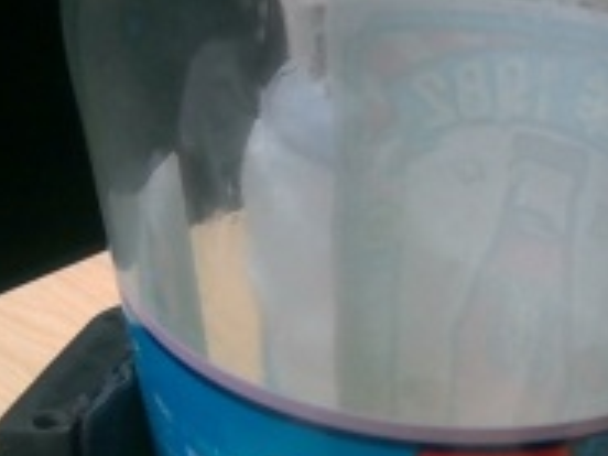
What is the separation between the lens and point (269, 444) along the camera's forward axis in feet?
0.184

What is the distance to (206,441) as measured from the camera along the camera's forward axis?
0.061 meters

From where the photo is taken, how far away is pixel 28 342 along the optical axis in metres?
0.519

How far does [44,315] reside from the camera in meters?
0.546
